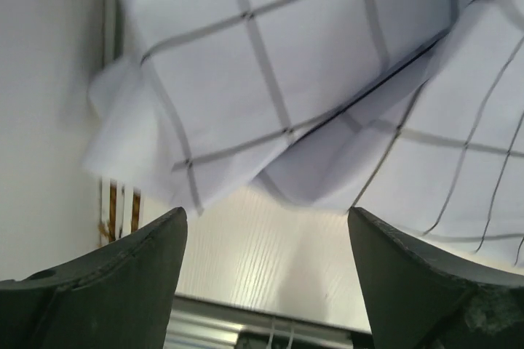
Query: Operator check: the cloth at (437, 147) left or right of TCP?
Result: right
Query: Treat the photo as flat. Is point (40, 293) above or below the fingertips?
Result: below
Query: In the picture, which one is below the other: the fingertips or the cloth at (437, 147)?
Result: the fingertips
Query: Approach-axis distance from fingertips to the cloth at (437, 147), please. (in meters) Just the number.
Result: 0.073
